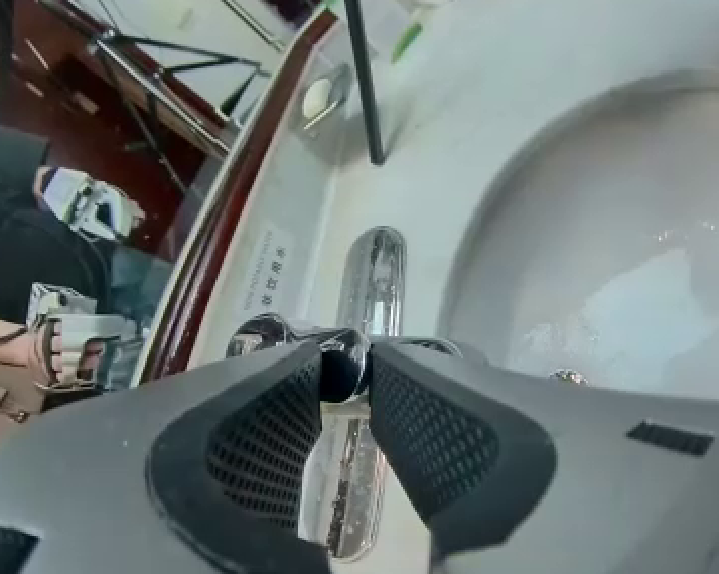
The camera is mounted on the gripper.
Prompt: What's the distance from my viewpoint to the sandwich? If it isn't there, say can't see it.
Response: can't see it

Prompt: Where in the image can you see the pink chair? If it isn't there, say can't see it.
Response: can't see it

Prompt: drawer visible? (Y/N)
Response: N

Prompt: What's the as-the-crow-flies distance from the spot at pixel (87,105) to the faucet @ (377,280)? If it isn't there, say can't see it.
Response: ~1720 mm

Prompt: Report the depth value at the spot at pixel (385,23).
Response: ~354 mm

